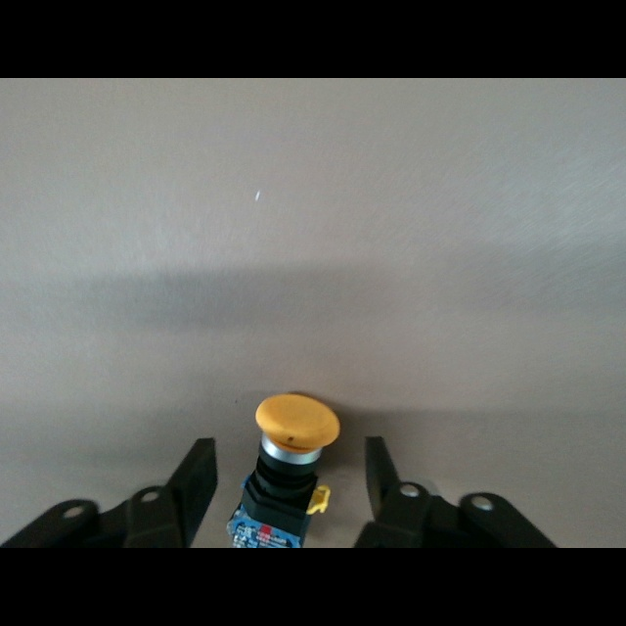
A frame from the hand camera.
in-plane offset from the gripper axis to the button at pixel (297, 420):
right by 0.3 centimetres, then up by 1.2 centimetres
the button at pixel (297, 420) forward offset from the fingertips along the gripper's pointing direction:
0.6 centimetres
